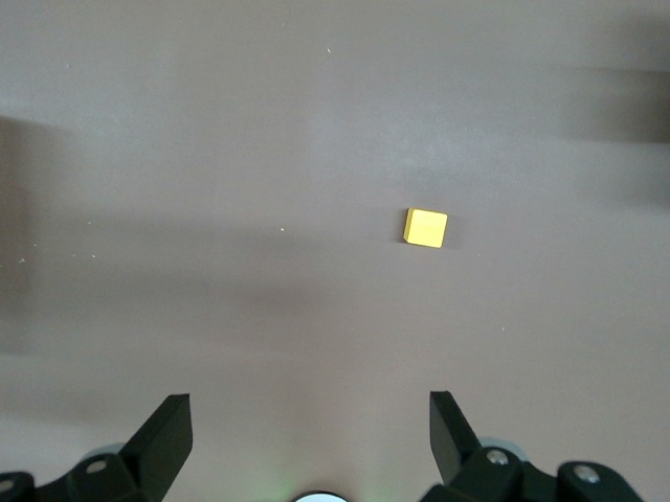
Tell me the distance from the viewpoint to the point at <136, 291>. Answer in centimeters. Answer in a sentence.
The depth of the point at <136, 291> is 66.9 centimeters.
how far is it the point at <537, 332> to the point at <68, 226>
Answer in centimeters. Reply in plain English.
Straight-line distance, the point at <537, 332> to the point at <68, 226>: 78.4 centimeters.
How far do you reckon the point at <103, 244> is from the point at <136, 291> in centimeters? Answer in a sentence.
Measured point to point, the point at <103, 244> and the point at <136, 291> are 9.3 centimeters apart.
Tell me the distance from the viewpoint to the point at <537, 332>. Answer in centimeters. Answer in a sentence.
From the lens, the point at <537, 332> is about 65.7 centimeters away.
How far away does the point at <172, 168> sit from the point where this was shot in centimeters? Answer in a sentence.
By my estimate, the point at <172, 168> is 63.3 centimeters from the camera.
